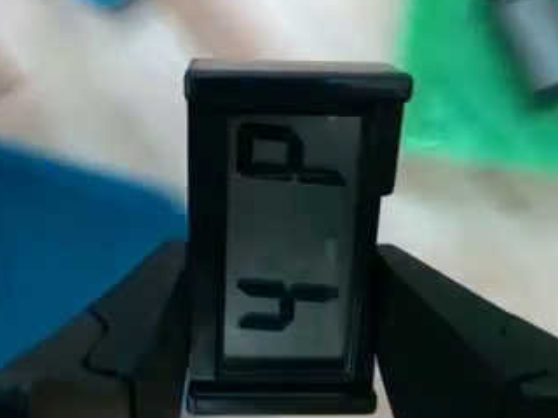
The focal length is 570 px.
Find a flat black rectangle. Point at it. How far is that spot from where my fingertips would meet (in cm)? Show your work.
Where the fingertips would meet: at (281, 265), depth ≈ 10.9 cm
Flat black rectangle: at (299, 265), depth ≈ 9.5 cm
Forward = object depth − fingertip depth = 9.5 − 10.9 = -1.4 cm
Right of the fingertips ≈ 0.2 cm
Down from the fingertips ≈ -0.2 cm
Straight-line distance = √(forward² + right² + down²) = √((-1.4)² + 0.2² + (-0.2)²) = 1.4 cm
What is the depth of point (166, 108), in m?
0.31
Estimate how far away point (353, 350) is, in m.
0.10
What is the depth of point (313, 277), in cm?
9.6
